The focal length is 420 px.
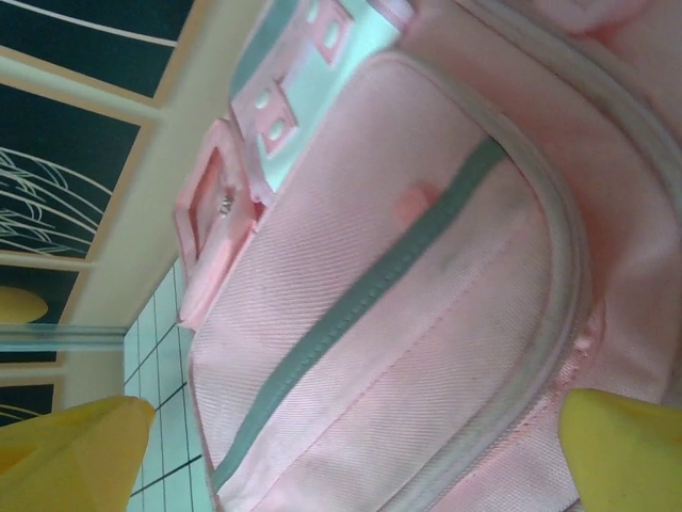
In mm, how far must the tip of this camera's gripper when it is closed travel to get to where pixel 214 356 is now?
176

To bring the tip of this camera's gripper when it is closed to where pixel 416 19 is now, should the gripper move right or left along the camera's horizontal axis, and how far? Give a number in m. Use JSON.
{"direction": "right", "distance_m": 0.034}

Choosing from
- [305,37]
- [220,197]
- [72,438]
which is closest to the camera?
[72,438]

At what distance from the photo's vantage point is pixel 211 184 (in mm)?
332

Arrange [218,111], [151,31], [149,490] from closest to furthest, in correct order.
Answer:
[151,31], [218,111], [149,490]

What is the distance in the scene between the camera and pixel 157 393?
2.184 ft

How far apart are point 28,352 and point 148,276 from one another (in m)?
0.310

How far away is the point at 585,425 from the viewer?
8.3cm

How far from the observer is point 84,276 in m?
0.717

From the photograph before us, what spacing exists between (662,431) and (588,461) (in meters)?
0.018

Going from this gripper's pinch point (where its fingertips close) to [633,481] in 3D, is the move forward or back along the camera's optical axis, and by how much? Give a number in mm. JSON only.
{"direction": "back", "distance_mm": 23}

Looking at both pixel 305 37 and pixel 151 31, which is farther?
pixel 151 31

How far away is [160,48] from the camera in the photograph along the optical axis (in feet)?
1.358

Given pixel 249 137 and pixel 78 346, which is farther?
pixel 78 346

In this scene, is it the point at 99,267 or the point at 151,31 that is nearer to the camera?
the point at 151,31

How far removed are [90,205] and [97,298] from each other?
0.276m

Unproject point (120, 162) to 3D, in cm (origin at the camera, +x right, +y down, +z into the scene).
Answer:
(-27.5, -12.2, 52.4)

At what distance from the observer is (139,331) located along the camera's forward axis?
78.1cm

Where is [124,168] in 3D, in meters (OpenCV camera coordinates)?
(-0.276, -0.118, 0.533)

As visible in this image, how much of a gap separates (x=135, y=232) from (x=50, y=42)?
1.002 ft

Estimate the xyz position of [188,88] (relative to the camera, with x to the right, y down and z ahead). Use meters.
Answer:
(-0.166, -0.187, 0.454)

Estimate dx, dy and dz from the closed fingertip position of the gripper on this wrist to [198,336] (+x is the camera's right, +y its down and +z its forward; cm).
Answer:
(-9.2, 1.4, 17.4)

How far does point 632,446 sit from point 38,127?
571 mm

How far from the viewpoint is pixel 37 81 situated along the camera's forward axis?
1.360 feet

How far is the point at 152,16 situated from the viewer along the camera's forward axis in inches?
15.22

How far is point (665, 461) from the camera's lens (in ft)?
0.207

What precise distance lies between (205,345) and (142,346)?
58.0 centimetres
